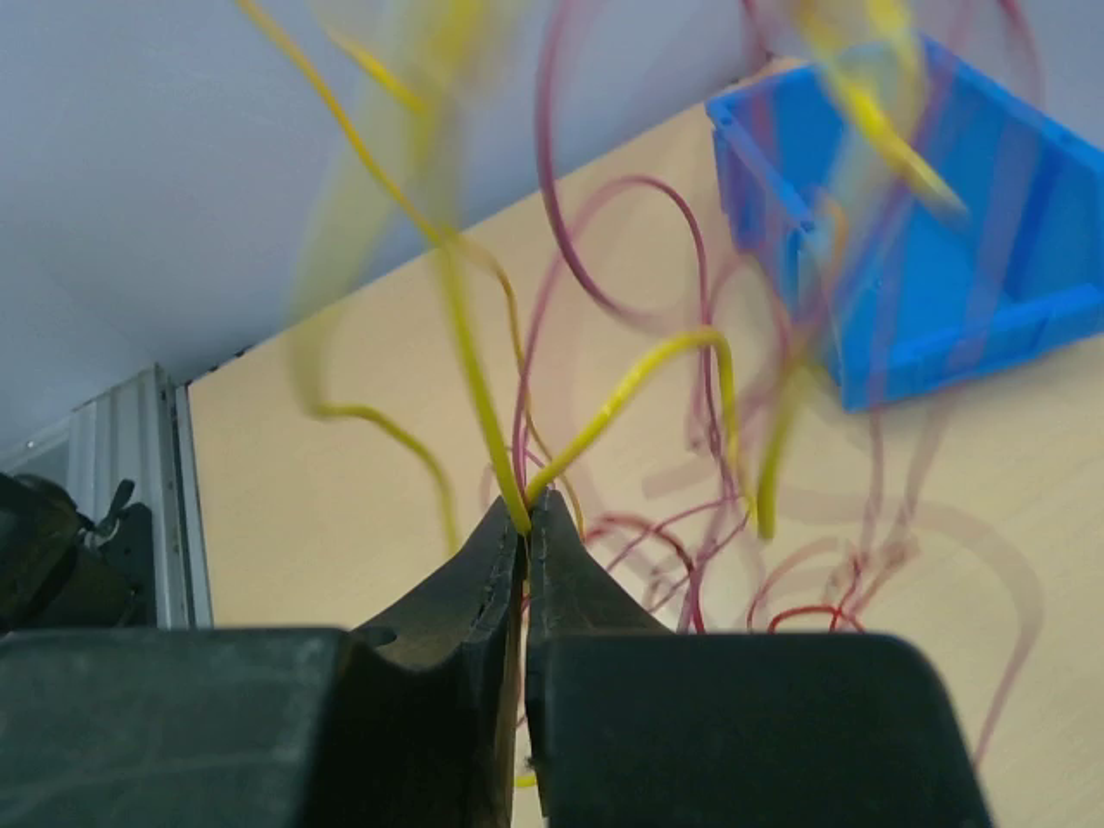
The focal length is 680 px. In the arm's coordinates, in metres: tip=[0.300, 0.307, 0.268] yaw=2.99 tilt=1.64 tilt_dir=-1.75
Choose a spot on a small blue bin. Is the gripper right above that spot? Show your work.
Small blue bin: pixel (1047, 302)
Spot straight below the gripper: (676, 808)
Gap right in the image: about 0.244 m
Gap up in the image: about 0.212 m
Image right, in the arm's axes = (cos(yaw), sin(yaw)) = (cos(2.99), sin(2.99)) = (-0.989, 0.151)
Image up, in the arm's axes = (-sin(yaw), cos(yaw)) = (-0.151, -0.989)
Move = gap right * image right + gap up * image up = 0.244 * (-0.989, 0.151) + 0.212 * (-0.151, -0.989) = (-0.273, -0.173) m
New position = tip + move = (0.300, 0.307) + (-0.273, -0.173) = (0.027, 0.134) m
Length of the move = sqrt((-0.273)^2 + (-0.173)^2) = 0.323 m
Lined up (within 0.02 m)? 0.323 >= 0.02, so no
